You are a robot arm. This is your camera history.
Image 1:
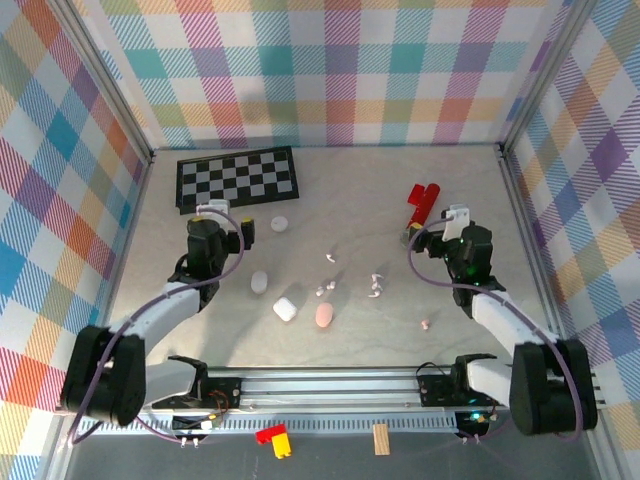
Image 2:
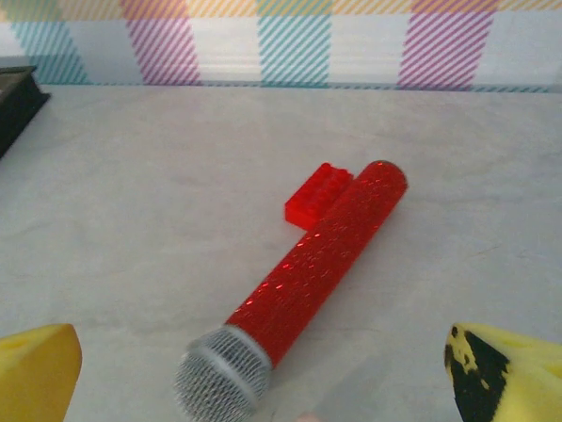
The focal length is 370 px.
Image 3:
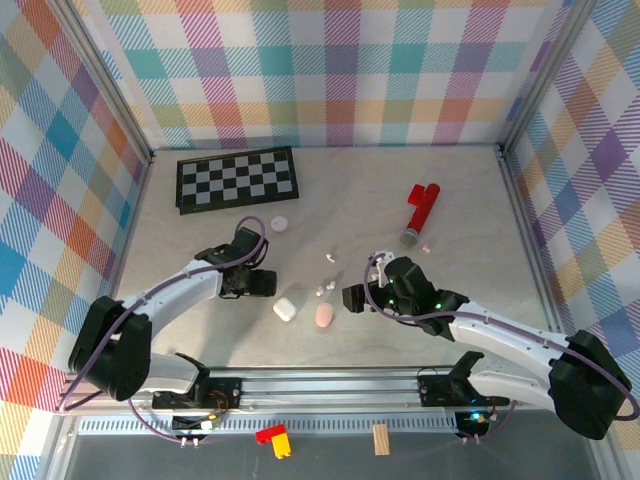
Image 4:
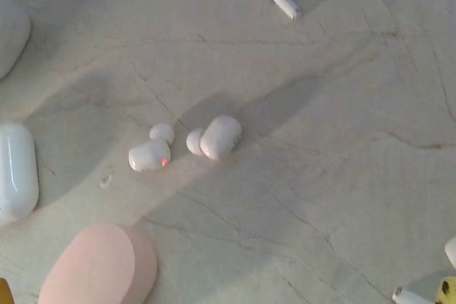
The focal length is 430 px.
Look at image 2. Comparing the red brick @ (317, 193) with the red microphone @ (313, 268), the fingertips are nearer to the red microphone.
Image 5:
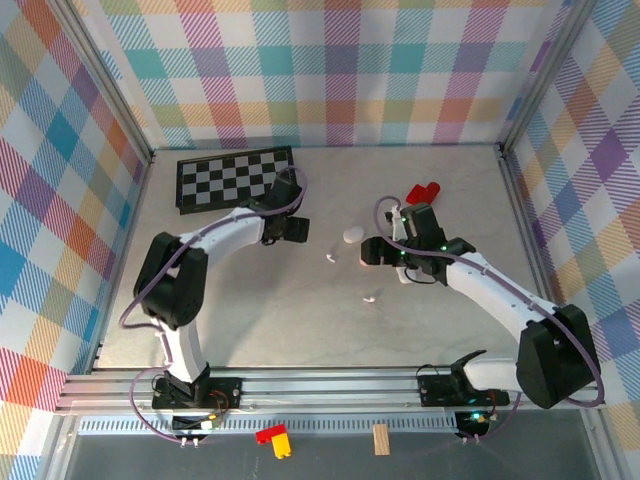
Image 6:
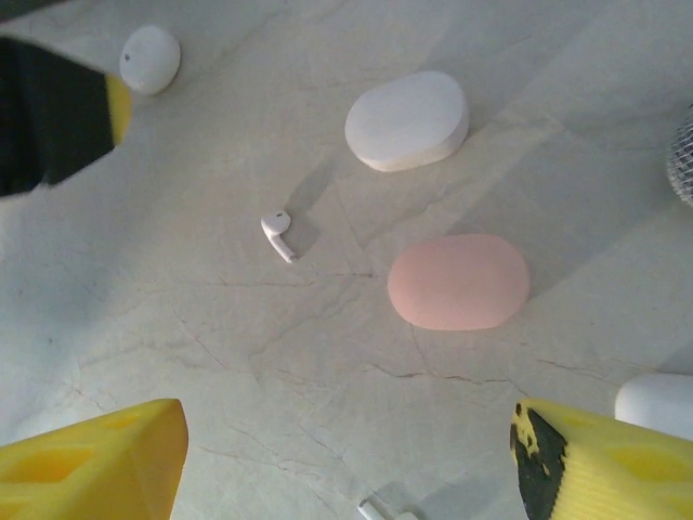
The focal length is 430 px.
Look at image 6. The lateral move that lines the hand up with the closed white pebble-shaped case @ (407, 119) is 2.9 centimetres to the right.
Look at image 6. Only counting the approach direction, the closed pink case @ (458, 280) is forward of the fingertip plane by 9.0 centimetres.
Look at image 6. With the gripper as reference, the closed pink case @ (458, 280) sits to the right.
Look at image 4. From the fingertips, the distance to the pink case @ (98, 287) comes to 10.8 centimetres.
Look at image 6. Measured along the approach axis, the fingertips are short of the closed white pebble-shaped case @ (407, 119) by 14.0 centimetres.
